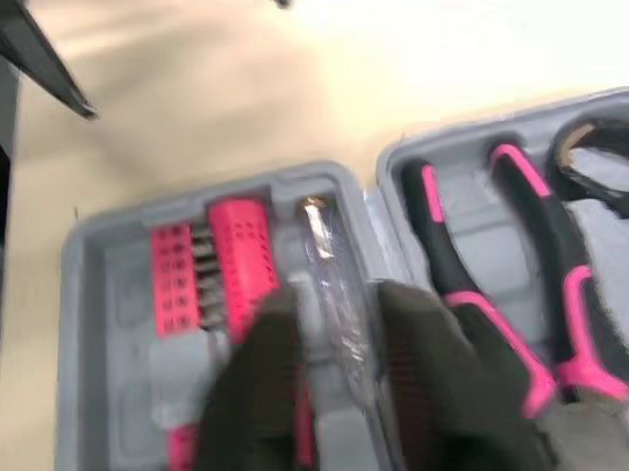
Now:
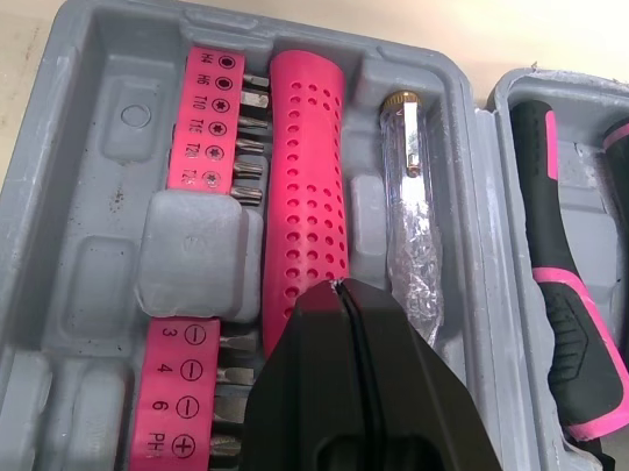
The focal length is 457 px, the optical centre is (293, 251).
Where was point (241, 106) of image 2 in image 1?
[194, 259]
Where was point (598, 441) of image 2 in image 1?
[533, 420]
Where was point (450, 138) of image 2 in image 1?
[348, 223]
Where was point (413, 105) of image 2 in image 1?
[313, 209]
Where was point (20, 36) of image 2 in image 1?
[51, 261]
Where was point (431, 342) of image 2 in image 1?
[367, 388]
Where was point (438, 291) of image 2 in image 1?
[366, 344]
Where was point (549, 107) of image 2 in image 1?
[425, 163]
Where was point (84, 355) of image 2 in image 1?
[136, 469]
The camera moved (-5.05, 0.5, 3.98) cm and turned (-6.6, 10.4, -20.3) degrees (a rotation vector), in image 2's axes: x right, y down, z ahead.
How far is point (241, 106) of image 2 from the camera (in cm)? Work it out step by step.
Same point in image 1: (194, 259)
Lens distortion: small
Without the rotation = (194, 259) rotated by (6.6, -10.4, 20.3) degrees = (116, 154)
Disparity in x = 116 - 241 = -125 px
Pixels from centre = 116 - 293 = -177 px
Depth = (focal length × move right - pixels from centre × move ahead) / disparity = (457 × (-5.05) - (-177) × 3.98) / (-125) = (-2307.85 - (-704.46)) / (-125) = -1603.39 / (-125) = 12.8 cm
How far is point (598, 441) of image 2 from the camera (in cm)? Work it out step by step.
Same point in image 1: (533, 420)
Lens distortion: small
Without the rotation = (533, 420) rotated by (6.6, -10.4, 20.3) degrees = (374, 406)
Disparity in x = 374 - 598 = -224 px
Pixels from centre = 374 - 293 = 81 px
Depth = (focal length × move right - pixels from centre × move ahead) / disparity = (457 × (-5.05) - 81 × 3.98) / (-224) = (-2307.85 - 322.38) / (-224) = -2630.23 / (-224) = 11.7 cm
